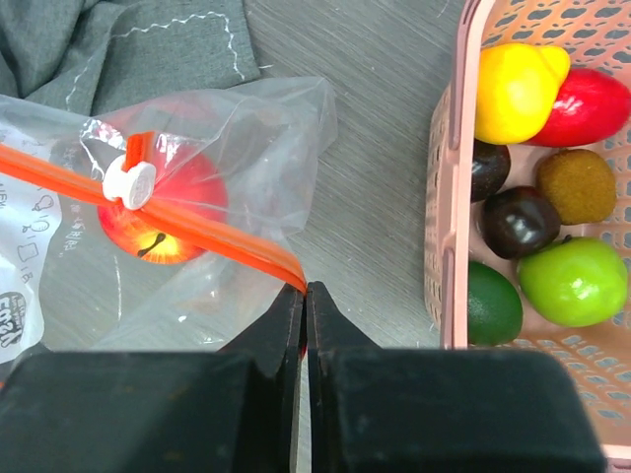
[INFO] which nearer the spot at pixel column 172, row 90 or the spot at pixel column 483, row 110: spot at pixel column 483, row 110
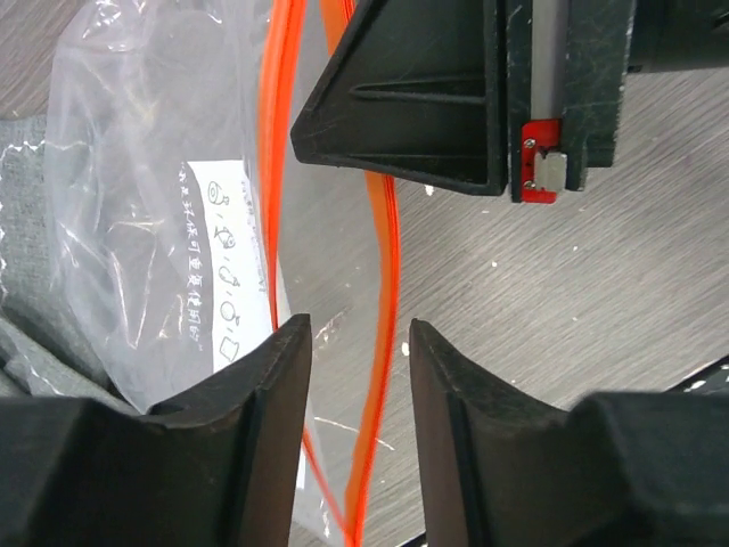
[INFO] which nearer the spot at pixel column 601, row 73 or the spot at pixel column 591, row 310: spot at pixel column 601, row 73
